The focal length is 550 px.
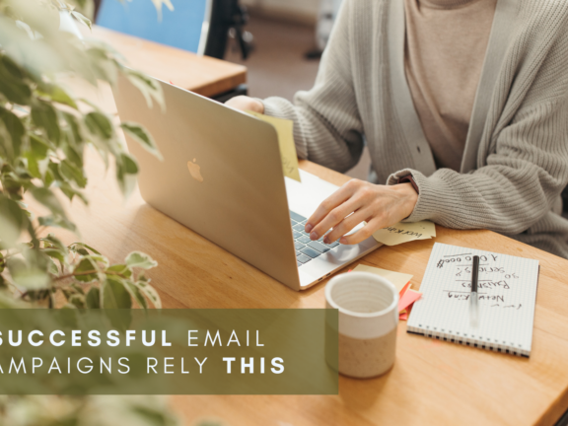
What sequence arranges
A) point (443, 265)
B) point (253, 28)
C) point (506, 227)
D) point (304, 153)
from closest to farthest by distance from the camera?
point (443, 265) < point (506, 227) < point (304, 153) < point (253, 28)

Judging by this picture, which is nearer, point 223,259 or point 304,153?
point 223,259

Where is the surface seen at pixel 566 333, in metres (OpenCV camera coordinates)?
(0.34, 0.15, 0.68)

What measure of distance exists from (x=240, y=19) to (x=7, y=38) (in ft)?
12.0

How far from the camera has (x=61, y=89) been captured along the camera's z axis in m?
0.41

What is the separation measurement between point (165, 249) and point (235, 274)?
0.13m

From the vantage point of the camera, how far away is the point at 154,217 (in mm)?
942

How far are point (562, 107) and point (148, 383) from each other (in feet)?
3.04

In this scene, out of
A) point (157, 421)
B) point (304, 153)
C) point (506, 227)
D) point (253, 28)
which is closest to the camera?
point (157, 421)

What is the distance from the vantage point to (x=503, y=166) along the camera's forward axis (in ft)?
3.28

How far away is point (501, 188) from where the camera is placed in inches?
37.9

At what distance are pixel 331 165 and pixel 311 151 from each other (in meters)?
0.08

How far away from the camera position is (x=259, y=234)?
2.45ft

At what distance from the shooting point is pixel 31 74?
40 cm

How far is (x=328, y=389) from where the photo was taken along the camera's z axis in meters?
0.61

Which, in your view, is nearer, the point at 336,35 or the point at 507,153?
the point at 507,153

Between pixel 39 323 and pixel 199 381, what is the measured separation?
0.84ft

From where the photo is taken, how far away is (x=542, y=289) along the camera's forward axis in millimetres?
756

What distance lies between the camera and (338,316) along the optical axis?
579mm

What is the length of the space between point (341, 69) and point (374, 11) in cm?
15

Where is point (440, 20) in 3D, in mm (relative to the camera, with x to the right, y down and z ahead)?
(333, -411, 1180)

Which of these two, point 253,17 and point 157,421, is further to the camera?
point 253,17

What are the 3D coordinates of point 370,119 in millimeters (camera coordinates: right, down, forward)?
(200, -216, 1279)
